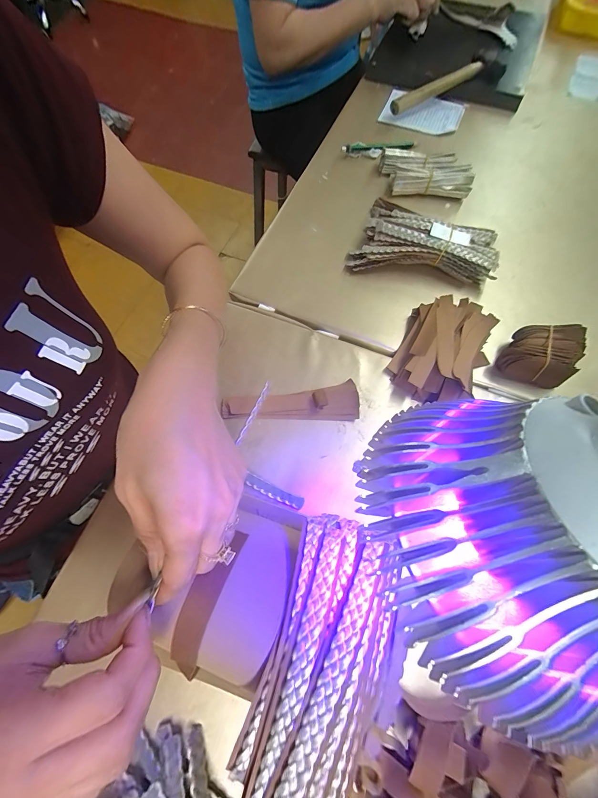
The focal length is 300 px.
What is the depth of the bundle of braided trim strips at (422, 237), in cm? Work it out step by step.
Edges: (345, 257), (495, 277)
Physical size ≈ 21.0 cm
Size in the image = √((495 - 345)² + (277 - 257)²) = 151 px
Depth = focal length · physical size / size in the image = 300 · 21.0 / 151 = 41.7 cm
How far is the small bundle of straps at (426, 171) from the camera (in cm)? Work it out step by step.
Edges: (377, 170), (474, 176)
Physical size ≈ 15.1 cm
Size in the image = √((474 - 377)² + (176 - 170)²) = 97 px
Depth = focal length · physical size / size in the image = 300 · 15.1 / 97 = 46.7 cm
